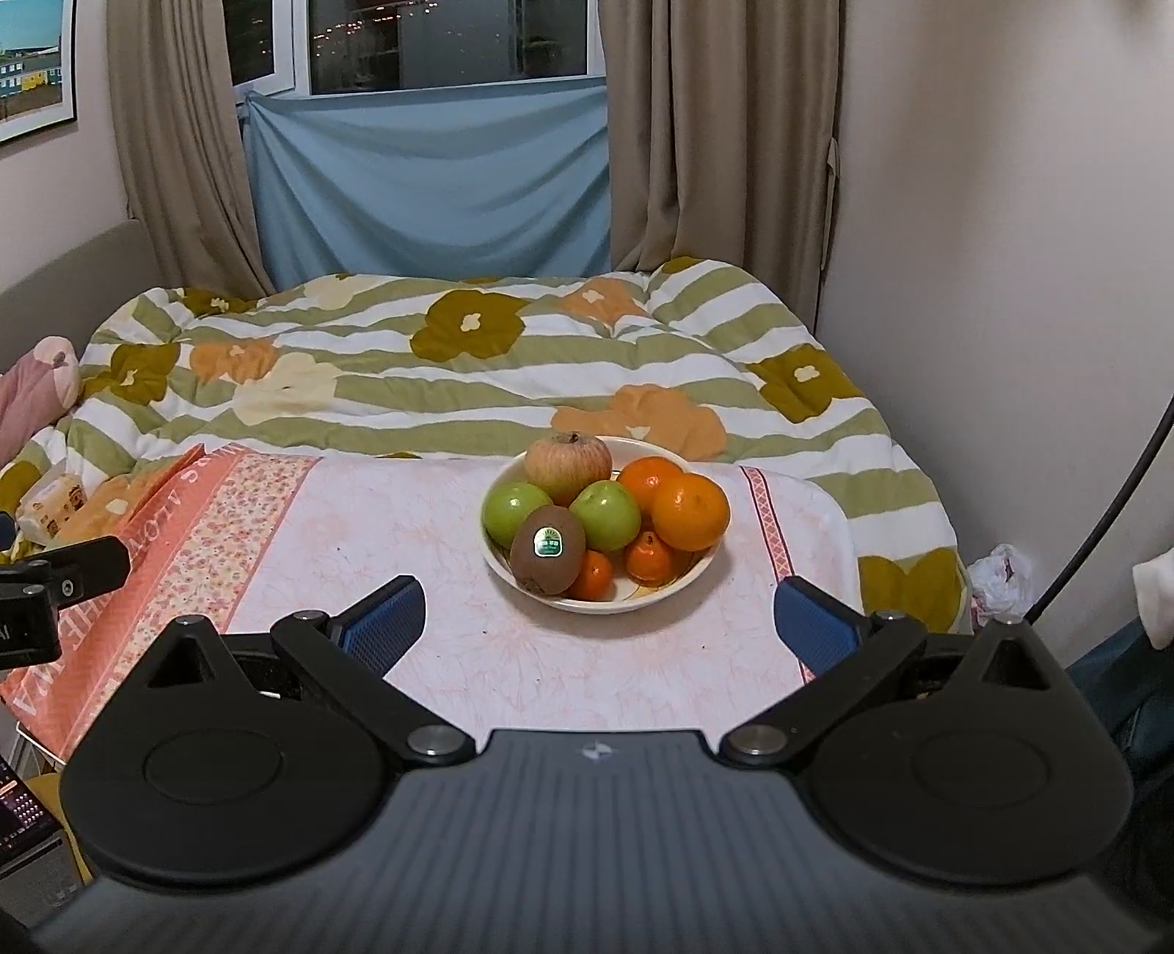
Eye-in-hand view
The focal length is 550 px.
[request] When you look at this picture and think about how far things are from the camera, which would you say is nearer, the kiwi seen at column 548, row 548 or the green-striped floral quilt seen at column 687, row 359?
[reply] That would be the kiwi.
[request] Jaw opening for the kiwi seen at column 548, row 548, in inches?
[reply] Close to 1.9 in.
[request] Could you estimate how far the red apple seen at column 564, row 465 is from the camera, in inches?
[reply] It's roughly 17.2 in from the lens.
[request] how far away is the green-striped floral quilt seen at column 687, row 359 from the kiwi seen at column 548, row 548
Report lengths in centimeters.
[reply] I get 72.0 cm.
